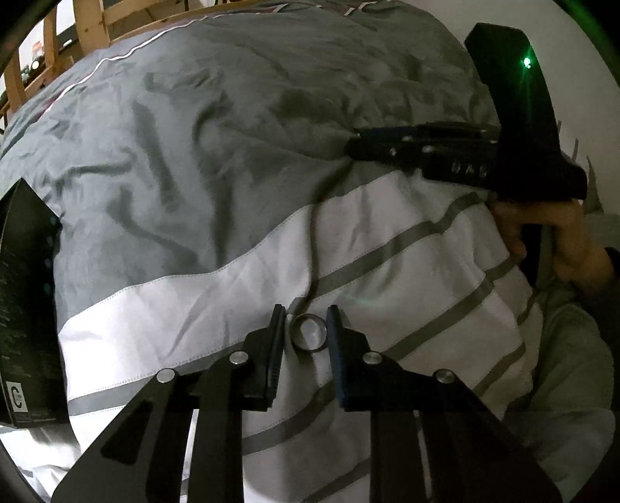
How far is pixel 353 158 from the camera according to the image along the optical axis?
6.39 inches

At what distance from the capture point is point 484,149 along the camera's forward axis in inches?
3.46

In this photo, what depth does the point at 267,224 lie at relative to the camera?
5.53 inches

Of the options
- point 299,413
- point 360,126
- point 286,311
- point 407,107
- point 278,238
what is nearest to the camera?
point 299,413

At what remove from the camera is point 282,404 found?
0.094 meters

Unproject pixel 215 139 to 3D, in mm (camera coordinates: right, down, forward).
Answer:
(-64, -82, 142)

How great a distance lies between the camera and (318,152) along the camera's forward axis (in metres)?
0.163

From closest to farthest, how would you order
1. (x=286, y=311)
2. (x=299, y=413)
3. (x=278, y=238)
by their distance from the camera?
(x=299, y=413)
(x=286, y=311)
(x=278, y=238)

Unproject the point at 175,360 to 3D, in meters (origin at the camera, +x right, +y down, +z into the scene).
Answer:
(-0.060, 0.046, 0.089)

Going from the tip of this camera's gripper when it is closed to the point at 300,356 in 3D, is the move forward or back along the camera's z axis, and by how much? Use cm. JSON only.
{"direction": "back", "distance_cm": 2.2}

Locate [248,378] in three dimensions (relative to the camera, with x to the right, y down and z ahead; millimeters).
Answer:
(-20, 40, 70)

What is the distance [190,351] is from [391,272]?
0.376ft

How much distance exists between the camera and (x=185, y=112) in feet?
0.468

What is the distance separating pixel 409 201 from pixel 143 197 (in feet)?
0.555

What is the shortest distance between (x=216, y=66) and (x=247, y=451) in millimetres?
329

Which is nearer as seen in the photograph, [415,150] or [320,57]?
[415,150]

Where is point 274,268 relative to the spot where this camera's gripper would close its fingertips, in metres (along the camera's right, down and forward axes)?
(-0.018, -0.029, 0.002)

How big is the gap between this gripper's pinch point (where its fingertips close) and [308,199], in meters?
0.072

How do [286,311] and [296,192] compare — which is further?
[296,192]

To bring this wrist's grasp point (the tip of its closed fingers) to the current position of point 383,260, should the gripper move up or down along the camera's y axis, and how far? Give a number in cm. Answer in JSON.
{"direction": "up", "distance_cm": 3.3}

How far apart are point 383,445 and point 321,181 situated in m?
0.144

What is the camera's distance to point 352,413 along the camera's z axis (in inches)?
3.84

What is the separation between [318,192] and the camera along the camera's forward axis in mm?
148

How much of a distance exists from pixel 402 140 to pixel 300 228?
0.089 metres

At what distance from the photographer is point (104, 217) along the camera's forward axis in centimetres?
10.7

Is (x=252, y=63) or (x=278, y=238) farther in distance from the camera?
(x=252, y=63)

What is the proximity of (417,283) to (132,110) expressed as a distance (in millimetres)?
255
